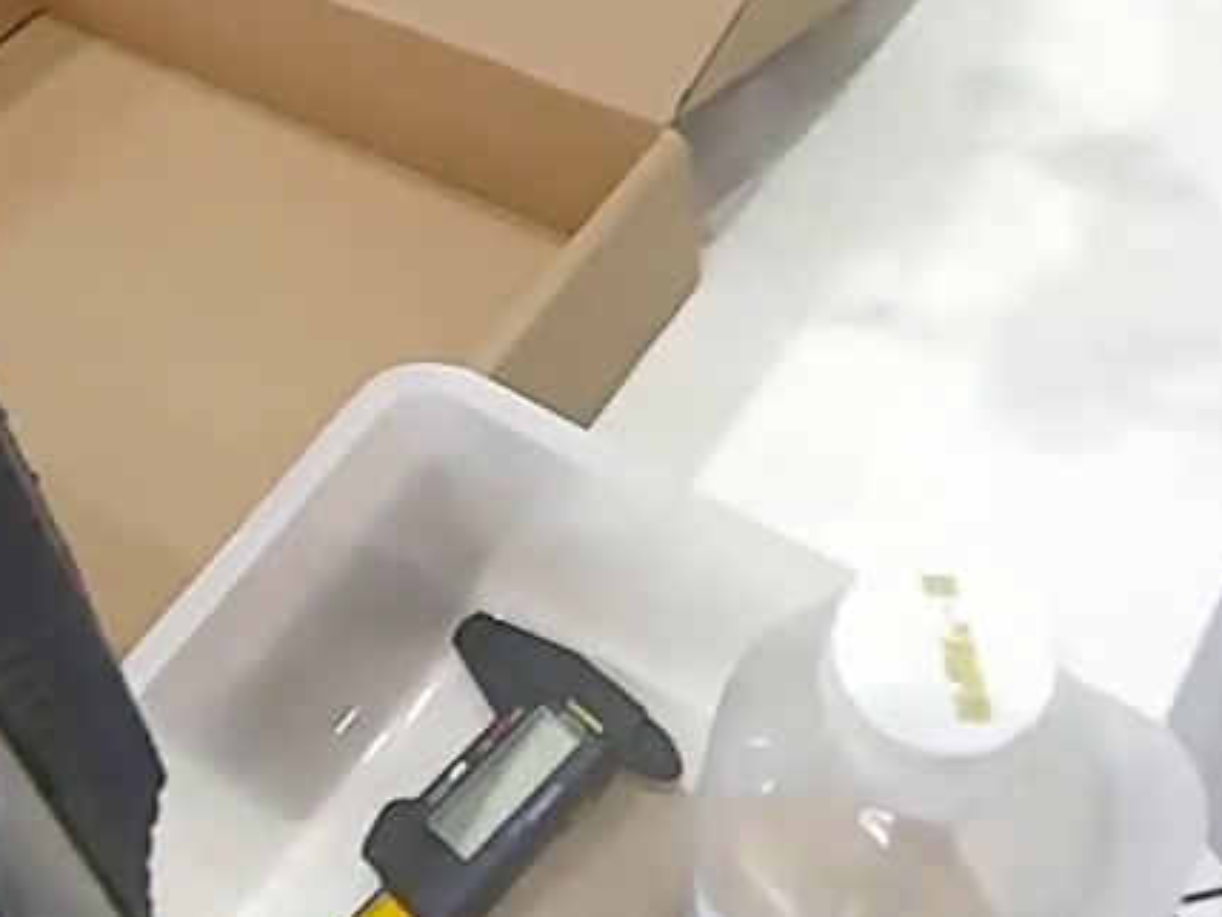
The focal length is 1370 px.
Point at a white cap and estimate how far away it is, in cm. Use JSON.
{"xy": [940, 672], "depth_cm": 17.3}
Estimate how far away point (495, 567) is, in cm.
37.6
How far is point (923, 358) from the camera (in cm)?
43.1
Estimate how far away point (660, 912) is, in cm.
33.3
